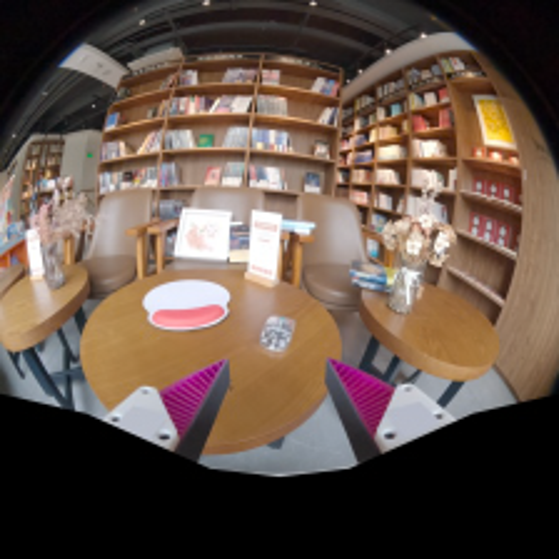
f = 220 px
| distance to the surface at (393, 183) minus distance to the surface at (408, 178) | 0.37 m |
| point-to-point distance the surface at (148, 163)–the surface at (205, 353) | 2.44 m |
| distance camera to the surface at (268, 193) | 2.25 m |
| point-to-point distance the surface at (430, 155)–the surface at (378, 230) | 1.50 m |
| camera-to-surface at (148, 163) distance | 1.85 m |
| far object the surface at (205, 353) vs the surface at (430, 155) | the surface at (430, 155) |
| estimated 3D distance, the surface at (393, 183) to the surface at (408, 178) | 0.38 m |
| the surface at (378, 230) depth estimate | 3.01 m |
